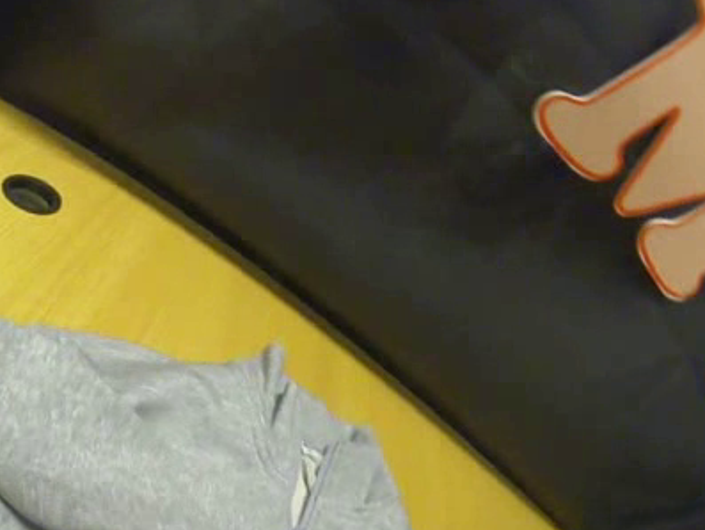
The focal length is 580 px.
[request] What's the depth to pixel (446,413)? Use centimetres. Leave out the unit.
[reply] 64.0
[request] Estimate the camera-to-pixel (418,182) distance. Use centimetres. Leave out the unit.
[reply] 47.4
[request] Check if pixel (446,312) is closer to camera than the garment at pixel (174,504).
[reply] no
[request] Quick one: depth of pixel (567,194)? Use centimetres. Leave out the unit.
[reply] 47.0
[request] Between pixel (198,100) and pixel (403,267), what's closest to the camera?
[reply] pixel (198,100)
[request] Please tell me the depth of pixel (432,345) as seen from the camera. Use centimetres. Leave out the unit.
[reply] 58.2
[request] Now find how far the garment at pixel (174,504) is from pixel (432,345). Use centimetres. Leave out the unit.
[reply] 36.3
